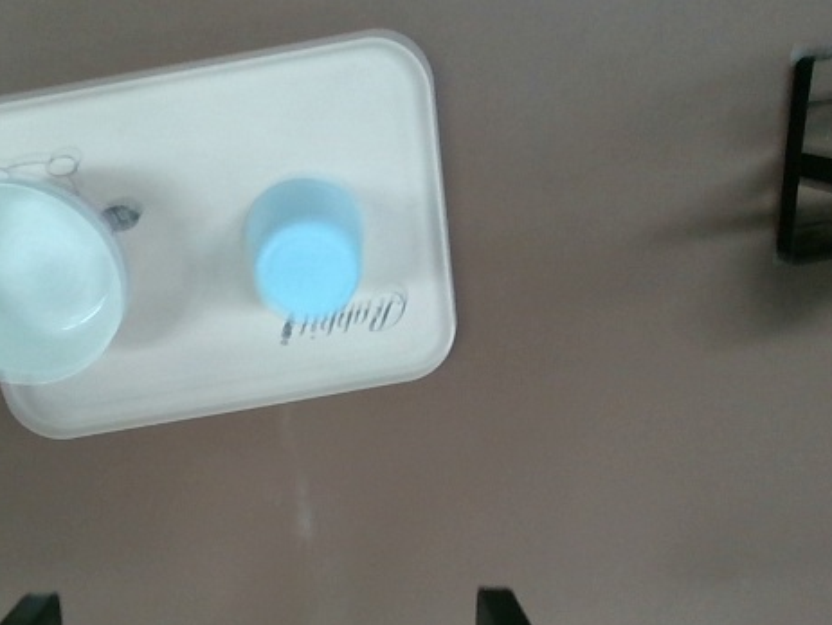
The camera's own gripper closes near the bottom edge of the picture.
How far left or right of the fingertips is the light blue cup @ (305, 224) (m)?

right 0.004

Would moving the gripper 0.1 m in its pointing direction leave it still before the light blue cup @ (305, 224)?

yes

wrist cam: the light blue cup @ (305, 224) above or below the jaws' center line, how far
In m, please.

up 0.104

